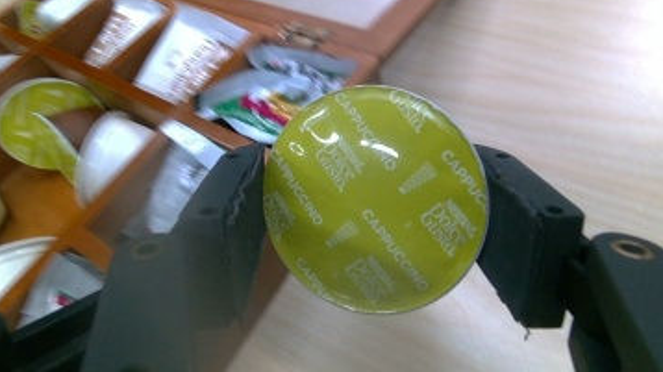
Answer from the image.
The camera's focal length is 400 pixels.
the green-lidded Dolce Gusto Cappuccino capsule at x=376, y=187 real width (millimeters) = 48
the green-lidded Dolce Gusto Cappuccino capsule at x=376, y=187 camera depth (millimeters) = 85
